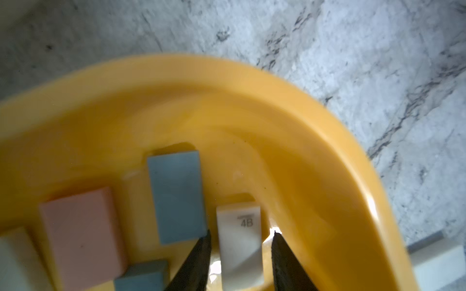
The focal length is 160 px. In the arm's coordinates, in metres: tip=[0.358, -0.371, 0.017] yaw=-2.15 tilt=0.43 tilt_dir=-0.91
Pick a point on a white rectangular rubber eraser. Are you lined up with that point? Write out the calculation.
White rectangular rubber eraser: at (240, 249)
Where the gripper would land: (238, 240)
Error right in the picture ≈ -0.001 m
Error up in the picture ≈ 0.004 m
Picture right, in the arm's axes = (cos(yaw), sin(yaw)) = (cos(-2.15), sin(-2.15)) = (-0.547, -0.837)
Picture up, in the arm's axes = (-sin(yaw), cos(yaw)) = (0.837, -0.547)
Move = error right * picture right + error up * picture up = -0.001 * (-0.547, -0.837) + 0.004 * (0.837, -0.547) = (0.004, -0.001) m
Target = tip + move = (0.358, -0.371) + (0.004, -0.001) = (0.362, -0.372) m
Distance to move = sqrt(0.004^2 + (-0.001)^2) = 0.004 m
Lined up (within 0.02 m)? 0.004 < 0.02, so yes
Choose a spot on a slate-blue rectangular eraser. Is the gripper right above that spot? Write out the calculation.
Slate-blue rectangular eraser: at (176, 196)
Where the gripper would land: (238, 240)
Error right in the picture ≈ -0.032 m
Error up in the picture ≈ 0.029 m
Picture right, in the arm's axes = (cos(yaw), sin(yaw)) = (cos(-2.15), sin(-2.15)) = (-0.547, -0.837)
Picture up, in the arm's axes = (-sin(yaw), cos(yaw)) = (0.837, -0.547)
Move = error right * picture right + error up * picture up = -0.032 * (-0.547, -0.837) + 0.029 * (0.837, -0.547) = (0.042, 0.011) m
Target = tip + move = (0.358, -0.371) + (0.042, 0.011) = (0.400, -0.360) m
Distance to move = sqrt(0.042^2 + 0.011^2) = 0.043 m
Lined up (within 0.02 m)? 0.043 >= 0.02, so no
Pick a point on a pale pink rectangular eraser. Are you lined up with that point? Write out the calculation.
Pale pink rectangular eraser: at (81, 239)
Where the gripper would land: (238, 240)
Error right in the picture ≈ -0.073 m
Error up in the picture ≈ 0.013 m
Picture right, in the arm's axes = (cos(yaw), sin(yaw)) = (cos(-2.15), sin(-2.15)) = (-0.547, -0.837)
Picture up, in the arm's axes = (-sin(yaw), cos(yaw)) = (0.837, -0.547)
Move = error right * picture right + error up * picture up = -0.073 * (-0.547, -0.837) + 0.013 * (0.837, -0.547) = (0.051, 0.054) m
Target = tip + move = (0.358, -0.371) + (0.051, 0.054) = (0.409, -0.317) m
Distance to move = sqrt(0.051^2 + 0.054^2) = 0.074 m
Lined up (within 0.02 m)? 0.074 >= 0.02, so no
